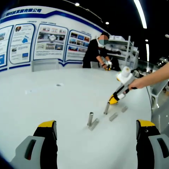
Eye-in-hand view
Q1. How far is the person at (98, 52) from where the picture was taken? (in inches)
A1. Around 56.2 in.

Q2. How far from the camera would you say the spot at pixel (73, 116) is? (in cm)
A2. It's 27.0 cm away.

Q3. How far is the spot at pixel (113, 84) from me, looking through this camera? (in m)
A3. 0.696 m, roughly.

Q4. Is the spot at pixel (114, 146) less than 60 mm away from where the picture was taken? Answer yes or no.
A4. No.

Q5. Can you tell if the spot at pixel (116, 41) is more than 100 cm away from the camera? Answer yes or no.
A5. Yes.

